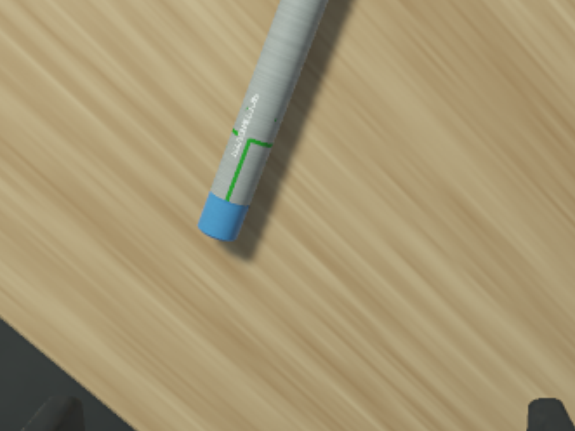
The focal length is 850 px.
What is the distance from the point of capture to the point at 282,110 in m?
0.294

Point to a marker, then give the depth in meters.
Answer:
(289,39), 0.285 meters

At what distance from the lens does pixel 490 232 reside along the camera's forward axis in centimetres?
31.5

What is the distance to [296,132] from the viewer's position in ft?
1.010

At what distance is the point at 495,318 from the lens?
1.061 feet

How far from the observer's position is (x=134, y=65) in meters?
0.304

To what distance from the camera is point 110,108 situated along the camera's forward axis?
30.8cm
